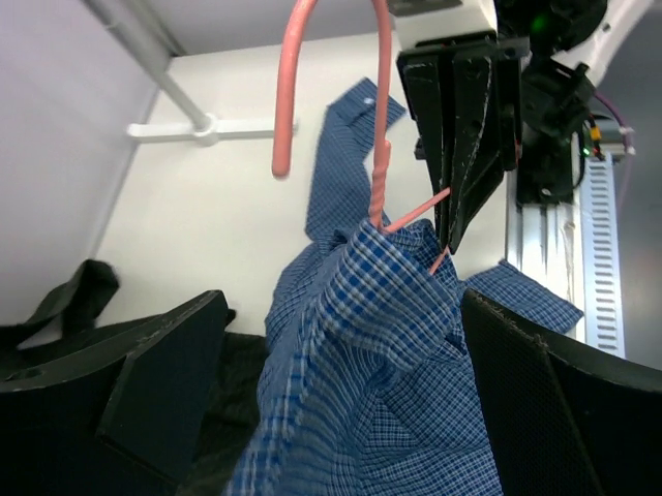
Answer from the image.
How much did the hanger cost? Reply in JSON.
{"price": null, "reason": "The photo can't show what the hanger cost."}

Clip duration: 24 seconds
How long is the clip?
24 seconds

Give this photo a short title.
Robot Handling Cloth and Hanger

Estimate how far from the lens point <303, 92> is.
I'd say 74.9 centimetres.

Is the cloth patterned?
Yes, it is.

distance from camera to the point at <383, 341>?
I'd say 19.5 centimetres.

